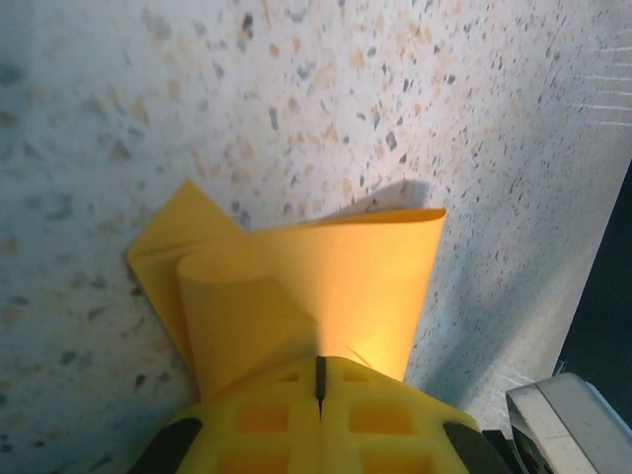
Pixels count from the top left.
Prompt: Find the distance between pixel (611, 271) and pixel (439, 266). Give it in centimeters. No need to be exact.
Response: Around 56cm

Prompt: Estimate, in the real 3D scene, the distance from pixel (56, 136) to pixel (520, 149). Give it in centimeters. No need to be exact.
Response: Around 16cm

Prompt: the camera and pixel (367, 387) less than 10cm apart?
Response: Yes

